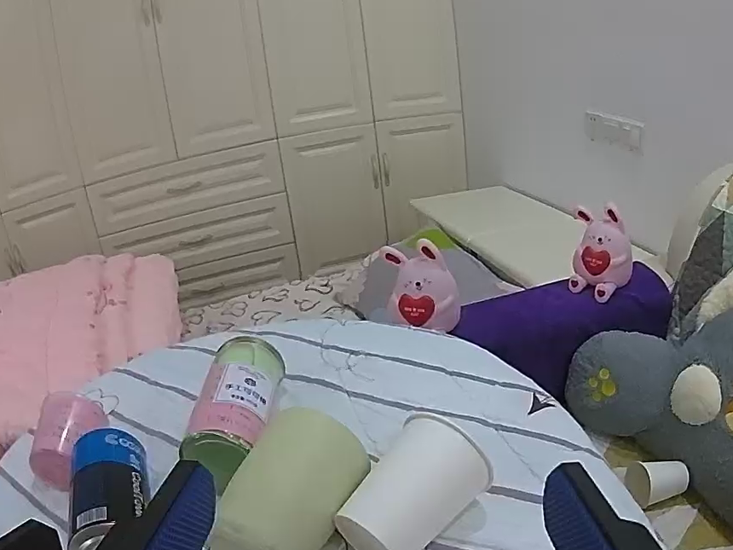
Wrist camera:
Question: If the image were rotated 90 degrees clockwise, would the white paper cup located at (430, 471) be above or below the blue can located at (109, 486)?
Answer: below

Question: A robot computes the horizontal offset from the small pink cup located at (66, 413) to the pink-labelled green can located at (237, 397) in image pixels, with x increasing rightward. Is that offset negative or positive?
Answer: positive

Question: If the items were numbered upward starting from the bottom of the picture, which of the pink-labelled green can located at (237, 397) or the blue can located at (109, 486) gets the larger number?
Answer: the pink-labelled green can

Question: If the image is given a quarter turn clockwise, would the white paper cup located at (430, 471) end up below or above the small pink cup located at (66, 413)?
Answer: below

